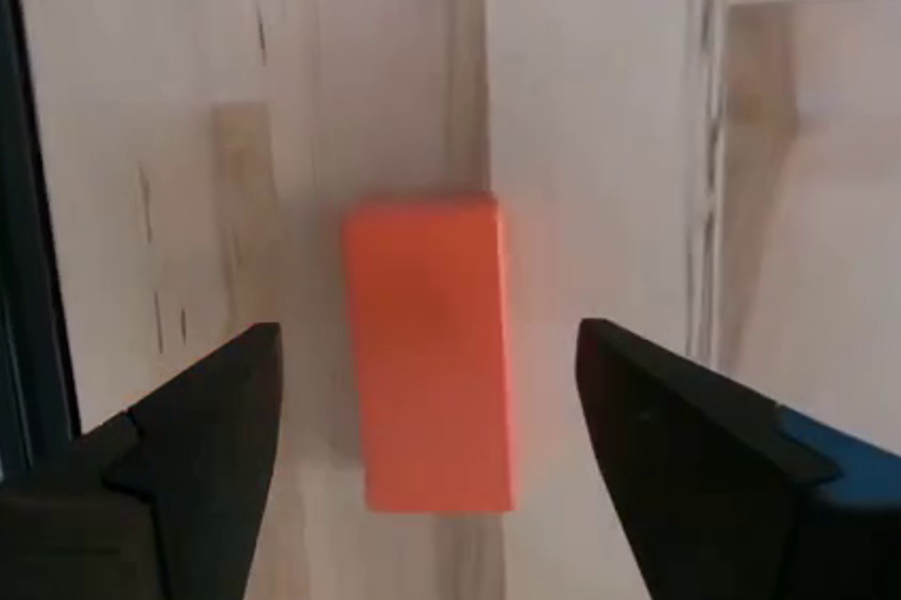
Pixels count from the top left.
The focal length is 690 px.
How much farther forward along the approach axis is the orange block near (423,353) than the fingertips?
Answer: 1.7 centimetres
